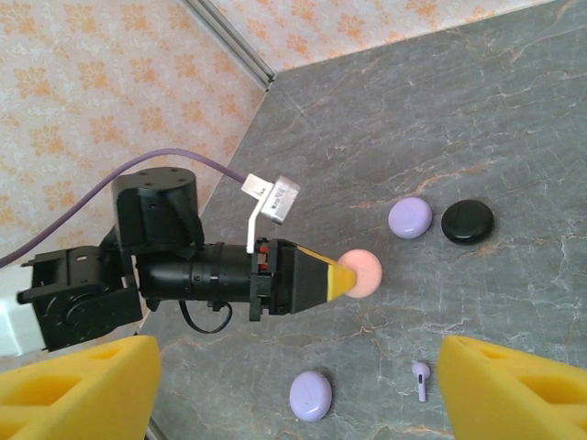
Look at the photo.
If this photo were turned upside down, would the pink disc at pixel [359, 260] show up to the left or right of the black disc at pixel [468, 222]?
right
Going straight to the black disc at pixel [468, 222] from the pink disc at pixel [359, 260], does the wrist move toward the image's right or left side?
right
